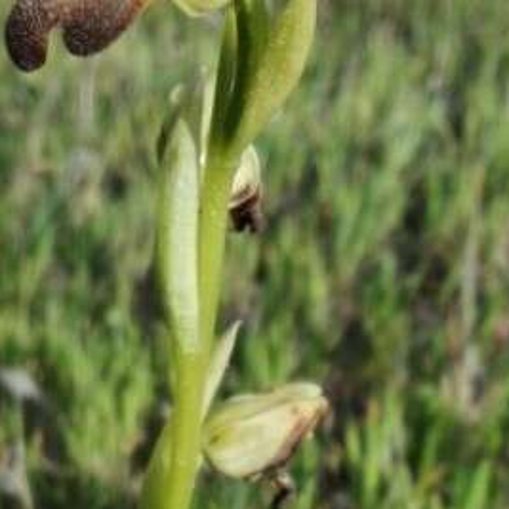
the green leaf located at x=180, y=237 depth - 20.4 centimetres
